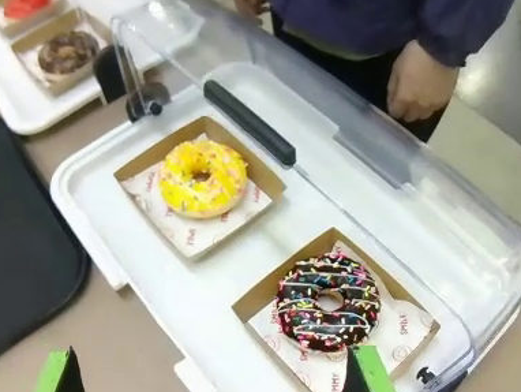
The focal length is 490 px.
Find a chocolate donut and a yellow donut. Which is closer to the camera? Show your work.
Chocolate donut: at (70, 49), depth ≈ 66.6 cm
Yellow donut: at (203, 178), depth ≈ 53.8 cm
Compare the depths: 53.8 < 66.6
Closer: yellow donut
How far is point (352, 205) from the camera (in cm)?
34.7
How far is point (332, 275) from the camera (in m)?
0.434
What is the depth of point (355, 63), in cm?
74.2
